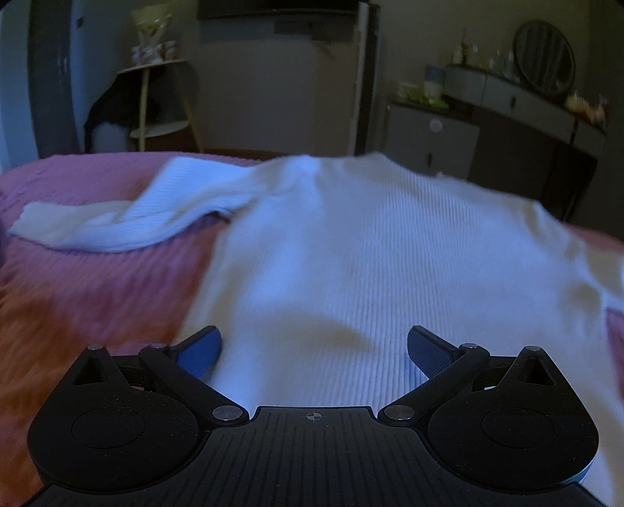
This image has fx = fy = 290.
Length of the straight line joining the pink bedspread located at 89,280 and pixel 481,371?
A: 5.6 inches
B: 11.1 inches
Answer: B: 11.1 inches
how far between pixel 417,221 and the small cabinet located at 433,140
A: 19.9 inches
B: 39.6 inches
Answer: B: 39.6 inches
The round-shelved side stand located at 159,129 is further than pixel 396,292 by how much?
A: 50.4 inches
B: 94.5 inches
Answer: A: 50.4 inches
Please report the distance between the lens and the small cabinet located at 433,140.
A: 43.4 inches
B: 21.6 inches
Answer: A: 43.4 inches
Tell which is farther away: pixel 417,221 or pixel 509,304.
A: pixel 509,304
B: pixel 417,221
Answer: B: pixel 417,221
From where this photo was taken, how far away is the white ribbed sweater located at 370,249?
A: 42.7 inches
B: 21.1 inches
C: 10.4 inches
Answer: C: 10.4 inches
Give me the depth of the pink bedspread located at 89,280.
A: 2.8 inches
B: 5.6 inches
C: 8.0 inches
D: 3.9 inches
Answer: C: 8.0 inches
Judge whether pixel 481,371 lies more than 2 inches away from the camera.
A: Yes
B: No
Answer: A: Yes
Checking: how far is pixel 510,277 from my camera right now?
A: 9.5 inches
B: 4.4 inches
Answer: A: 9.5 inches
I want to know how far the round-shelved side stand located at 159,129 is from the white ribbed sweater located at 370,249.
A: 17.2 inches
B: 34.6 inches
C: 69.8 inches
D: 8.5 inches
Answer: C: 69.8 inches
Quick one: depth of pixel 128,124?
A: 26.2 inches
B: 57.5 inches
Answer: B: 57.5 inches
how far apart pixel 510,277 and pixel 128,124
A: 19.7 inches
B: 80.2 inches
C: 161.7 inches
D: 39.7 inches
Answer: B: 80.2 inches
